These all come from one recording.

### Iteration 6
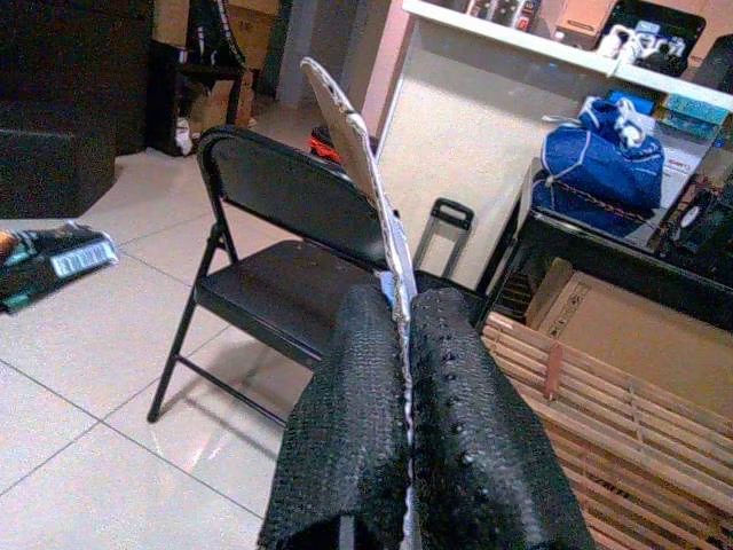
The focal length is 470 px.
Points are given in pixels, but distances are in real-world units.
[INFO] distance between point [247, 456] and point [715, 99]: 132.8 cm
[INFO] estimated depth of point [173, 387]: 111.1 cm

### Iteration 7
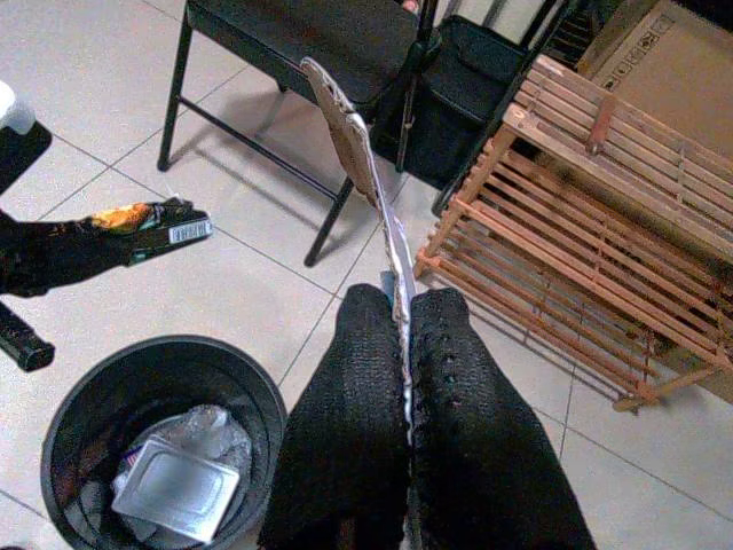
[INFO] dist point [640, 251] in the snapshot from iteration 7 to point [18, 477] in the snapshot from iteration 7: 108.9 cm
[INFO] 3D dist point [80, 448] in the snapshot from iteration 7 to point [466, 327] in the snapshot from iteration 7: 61.7 cm
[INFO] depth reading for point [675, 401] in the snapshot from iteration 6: 86.4 cm
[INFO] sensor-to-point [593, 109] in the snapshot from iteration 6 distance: 117.9 cm
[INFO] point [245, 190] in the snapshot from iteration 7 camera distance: 101.5 cm
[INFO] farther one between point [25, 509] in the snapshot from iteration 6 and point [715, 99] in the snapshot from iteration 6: point [715, 99] in the snapshot from iteration 6
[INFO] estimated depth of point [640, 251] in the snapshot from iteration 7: 88.1 cm
